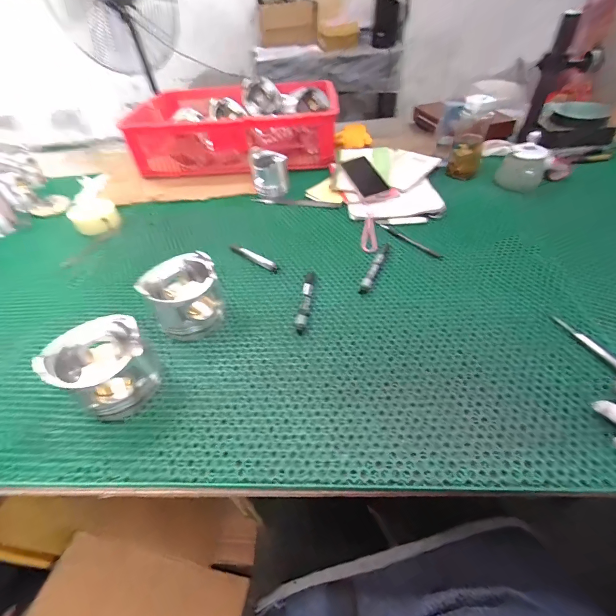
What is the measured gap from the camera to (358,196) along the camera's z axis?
0.785 m

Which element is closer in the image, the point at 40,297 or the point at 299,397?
the point at 299,397

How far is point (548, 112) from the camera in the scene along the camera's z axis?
1.136 metres

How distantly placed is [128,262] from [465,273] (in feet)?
2.279

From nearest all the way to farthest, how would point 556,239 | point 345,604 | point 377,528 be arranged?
point 345,604 < point 377,528 < point 556,239

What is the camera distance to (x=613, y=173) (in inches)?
20.32

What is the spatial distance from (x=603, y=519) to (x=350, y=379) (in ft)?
2.190

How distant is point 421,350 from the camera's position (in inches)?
19.21

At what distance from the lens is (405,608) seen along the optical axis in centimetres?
39.4

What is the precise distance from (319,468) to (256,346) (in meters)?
0.209

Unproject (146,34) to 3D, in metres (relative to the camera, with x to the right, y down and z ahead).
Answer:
(-0.832, -1.408, 1.673)

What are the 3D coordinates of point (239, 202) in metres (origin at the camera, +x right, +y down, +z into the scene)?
(-0.171, -0.265, 0.816)

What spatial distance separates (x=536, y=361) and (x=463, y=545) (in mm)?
275

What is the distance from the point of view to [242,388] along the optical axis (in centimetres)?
46.3

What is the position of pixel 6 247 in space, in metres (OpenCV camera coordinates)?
(-0.730, -0.147, 0.787)

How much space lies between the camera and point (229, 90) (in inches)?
40.77

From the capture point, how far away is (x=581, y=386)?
0.428 meters

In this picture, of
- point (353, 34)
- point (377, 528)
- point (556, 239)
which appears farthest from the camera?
point (353, 34)

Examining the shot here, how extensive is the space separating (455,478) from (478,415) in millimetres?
89

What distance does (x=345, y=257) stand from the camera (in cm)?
66.6

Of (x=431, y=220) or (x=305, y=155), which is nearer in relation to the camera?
(x=431, y=220)

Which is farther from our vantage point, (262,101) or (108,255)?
(262,101)

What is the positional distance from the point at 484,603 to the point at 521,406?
235 millimetres
